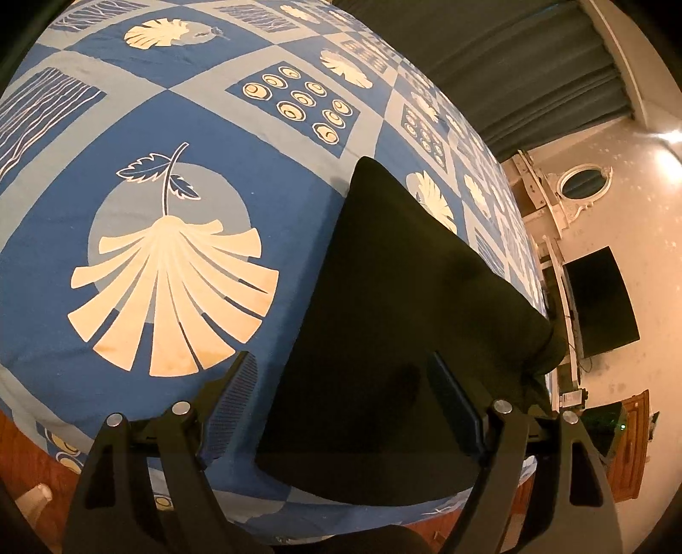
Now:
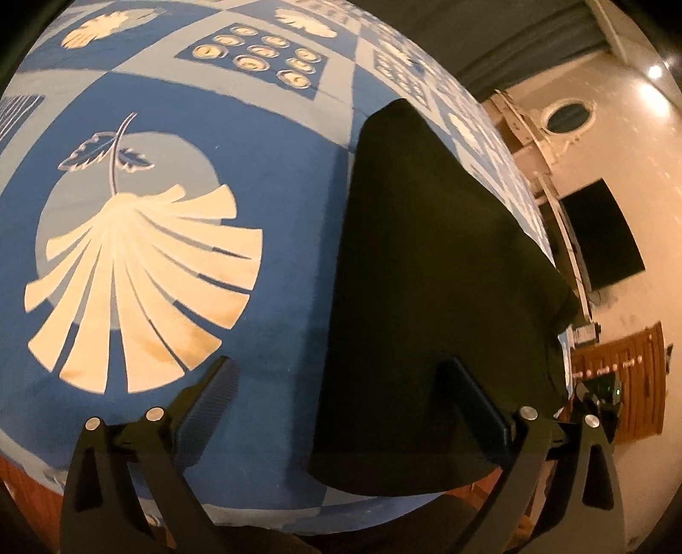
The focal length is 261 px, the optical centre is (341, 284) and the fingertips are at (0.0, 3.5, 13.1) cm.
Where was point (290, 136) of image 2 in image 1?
[312, 192]
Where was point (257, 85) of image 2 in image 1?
[293, 136]
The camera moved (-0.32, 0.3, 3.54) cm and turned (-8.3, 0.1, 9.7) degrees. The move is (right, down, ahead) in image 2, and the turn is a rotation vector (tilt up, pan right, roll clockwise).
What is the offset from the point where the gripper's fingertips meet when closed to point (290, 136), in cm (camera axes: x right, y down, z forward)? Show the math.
Match in image 1: (312, 192)
Lens distortion: too large to triangulate
Depth by eye: about 16.1 cm
Right of the camera: about -3.6 cm
Down from the camera: about -10.5 cm
From the fingertips = (right, down, depth) - fingertips = (-3.6, -10.5, 16.1) - (0.0, 3.5, 13.1) = (-3.6, -14.0, 3.0) cm
Is that point where the fingertips would close? no
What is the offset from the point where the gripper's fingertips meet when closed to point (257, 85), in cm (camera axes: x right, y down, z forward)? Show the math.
Match in image 1: (293, 136)
Lens distortion: too large to triangulate
Depth by eye: about 16.1 cm
Right of the camera: about -7.0 cm
Down from the camera: about -16.5 cm
From the fingertips = (right, down, depth) - fingertips = (-7.0, -16.5, 16.1) - (0.0, 3.5, 13.1) = (-7.0, -20.0, 3.0) cm
Is that point where the fingertips would close? no
